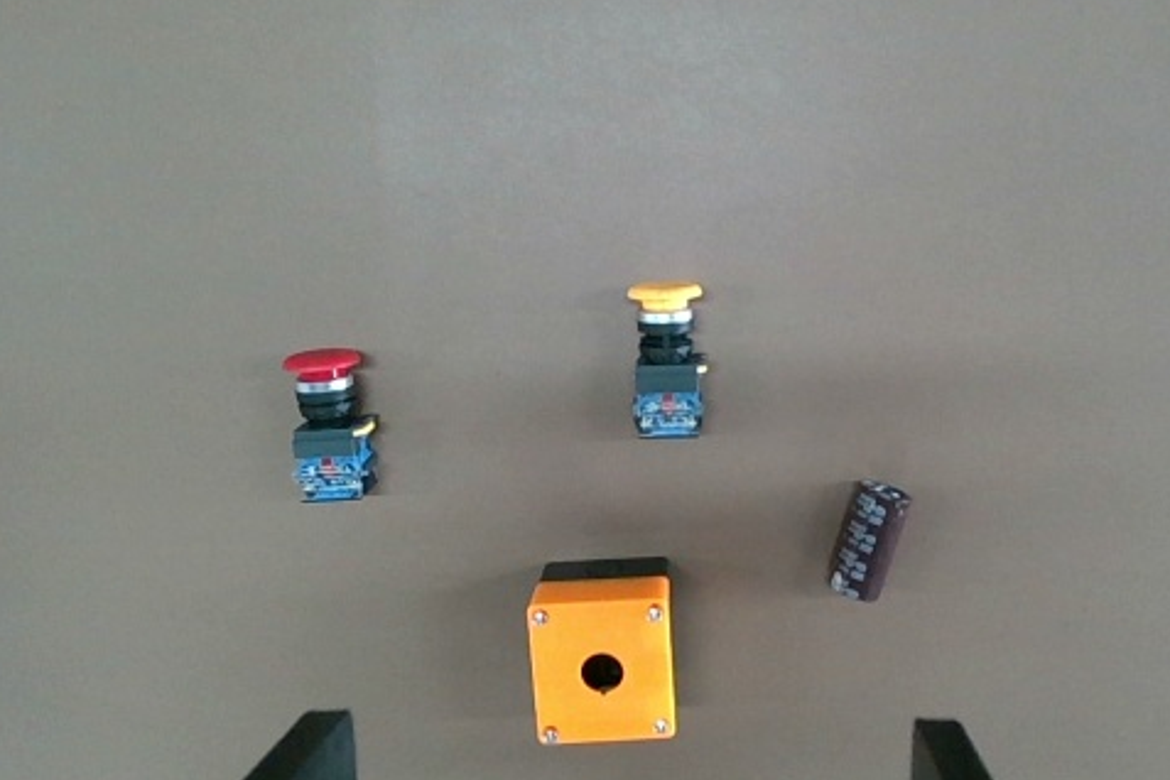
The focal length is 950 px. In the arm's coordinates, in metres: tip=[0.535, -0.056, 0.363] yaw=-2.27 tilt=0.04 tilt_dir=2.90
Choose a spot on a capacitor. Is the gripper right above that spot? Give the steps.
Capacitor: pixel (874, 538)
Going straight down, the gripper lands at: (665, 410)
Offset right in the picture ≈ 0.110 m
Offset up in the picture ≈ -0.072 m
Picture right, in the arm's axes = (cos(yaw), sin(yaw)) = (cos(-2.27), sin(-2.27)) = (-0.644, -0.765)
Picture up, in the arm's axes = (-sin(yaw), cos(yaw)) = (0.765, -0.644)
Move = offset right × picture right + offset up × picture up = 0.110 × (-0.644, -0.765) + (-0.072) × (0.765, -0.644) = (-0.126, -0.038) m
Goal = tip + move = (0.535, -0.056) + (-0.126, -0.038) = (0.409, -0.094) m
Length of the move = √((-0.126)² + (-0.038)²) = 0.132 m
Lined up (within 0.02 m)? 0.132 ≥ 0.02, so no
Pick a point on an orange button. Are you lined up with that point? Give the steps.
Orange button: pixel (668, 361)
Going straight down, the gripper lands at: (665, 410)
Offset right in the picture ≈ 0.002 m
Offset up in the picture ≈ 0.025 m
Picture right, in the arm's axes = (cos(yaw), sin(yaw)) = (cos(-2.27), sin(-2.27)) = (-0.644, -0.765)
Picture up, in the arm's axes = (-sin(yaw), cos(yaw)) = (0.765, -0.644)
Move = offset right × picture right + offset up × picture up = 0.002 × (-0.644, -0.765) + 0.025 × (0.765, -0.644) = (0.018, -0.018) m
Goal = tip + move = (0.535, -0.056) + (0.018, -0.018) = (0.553, -0.074) m
Length of the move = √(0.018² + (-0.018)²) = 0.025 m
Lined up (within 0.02 m)? 0.025 ≥ 0.02, so no
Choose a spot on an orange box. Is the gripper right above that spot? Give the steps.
Orange box: pixel (602, 661)
Going straight down, the gripper lands at: (665, 410)
Offset right in the picture ≈ -0.037 m
Offset up in the picture ≈ -0.132 m
Picture right, in the arm's axes = (cos(yaw), sin(yaw)) = (cos(-2.27), sin(-2.27)) = (-0.644, -0.765)
Picture up, in the arm's axes = (-sin(yaw), cos(yaw)) = (0.765, -0.644)
Move = offset right × picture right + offset up × picture up = -0.037 × (-0.644, -0.765) + (-0.132) × (0.765, -0.644) = (-0.077, 0.113) m
Goal = tip + move = (0.535, -0.056) + (-0.077, 0.113) = (0.458, 0.057) m
Length of the move = √((-0.077)² + 0.113²) = 0.137 m
Lined up (within 0.02 m)? 0.137 ≥ 0.02, so no
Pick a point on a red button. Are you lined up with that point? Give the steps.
Red button: pixel (327, 423)
Going straight down, the gripper lands at: (665, 410)
Offset right in the picture ≈ -0.177 m
Offset up in the picture ≈ -0.004 m
Picture right, in the arm's axes = (cos(yaw), sin(yaw)) = (cos(-2.27), sin(-2.27)) = (-0.644, -0.765)
Picture up, in the arm's axes = (-sin(yaw), cos(yaw)) = (0.765, -0.644)
Move = offset right × picture right + offset up × picture up = -0.177 × (-0.644, -0.765) + (-0.004) × (0.765, -0.644) = (0.111, 0.138) m
Goal = tip + move = (0.535, -0.056) + (0.111, 0.138) = (0.646, 0.082) m
Length of the move = √(0.111² + 0.138²) = 0.177 m
Lined up (within 0.02 m)? 0.177 ≥ 0.02, so no
